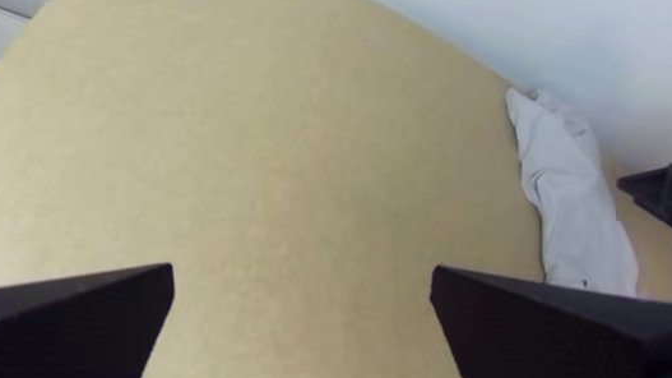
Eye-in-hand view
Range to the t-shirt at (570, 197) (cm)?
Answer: 56.4
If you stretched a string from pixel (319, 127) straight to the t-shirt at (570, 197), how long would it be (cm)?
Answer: 37.6
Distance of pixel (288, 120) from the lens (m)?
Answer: 0.441
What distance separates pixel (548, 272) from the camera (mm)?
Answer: 523
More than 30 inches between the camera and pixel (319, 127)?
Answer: no
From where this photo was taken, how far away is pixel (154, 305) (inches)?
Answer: 3.7
